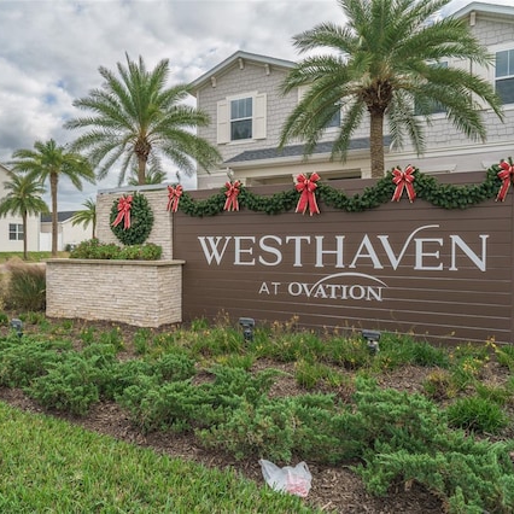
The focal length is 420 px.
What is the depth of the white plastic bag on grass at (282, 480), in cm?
257.8
